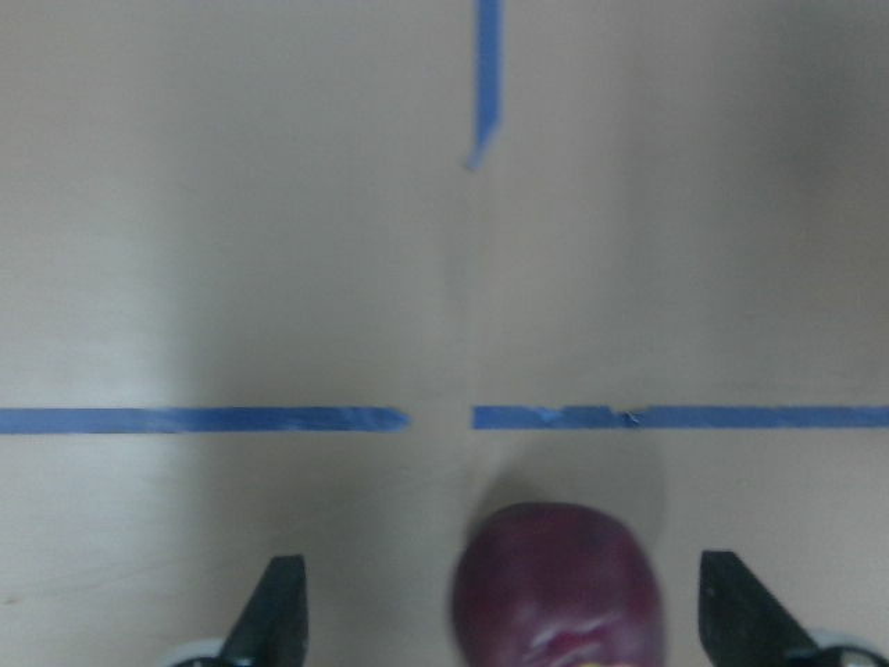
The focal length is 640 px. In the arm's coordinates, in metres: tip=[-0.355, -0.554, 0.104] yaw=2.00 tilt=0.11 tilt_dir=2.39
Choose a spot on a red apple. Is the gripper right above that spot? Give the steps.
Red apple: pixel (553, 582)
Where the gripper would land: (454, 458)
Error right in the image ≈ 0.026 m
Error up in the image ≈ -0.026 m
Image right, in the arm's axes = (cos(yaw), sin(yaw)) = (cos(2.00), sin(2.00)) = (-0.416, 0.909)
Image up, in the arm's axes = (-sin(yaw), cos(yaw)) = (-0.909, -0.416)
Move = error right × image right + error up × image up = 0.026 × (-0.416, 0.909) + (-0.026) × (-0.909, -0.416) = (0.013, 0.034) m
Goal = tip + move = (-0.355, -0.554) + (0.013, 0.034) = (-0.342, -0.520) m
Length of the move = √(0.013² + 0.034²) = 0.036 m
Lined up (within 0.02 m)? 0.036 ≥ 0.02, so no
